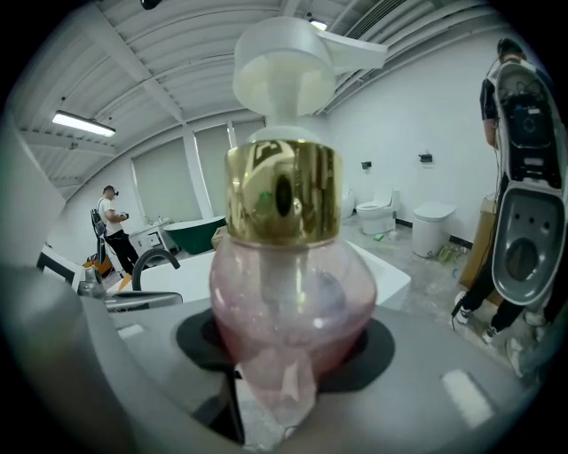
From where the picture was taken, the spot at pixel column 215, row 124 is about 2.34 meters away.
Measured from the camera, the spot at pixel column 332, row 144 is 2.99 meters away.
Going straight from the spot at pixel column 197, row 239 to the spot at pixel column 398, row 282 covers 2.77 meters.
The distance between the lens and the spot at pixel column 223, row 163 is 2.72 meters.
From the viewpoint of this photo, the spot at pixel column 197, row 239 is 2.25 meters away.
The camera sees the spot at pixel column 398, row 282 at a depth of 0.35 meters.
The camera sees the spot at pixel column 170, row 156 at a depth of 2.30 meters.
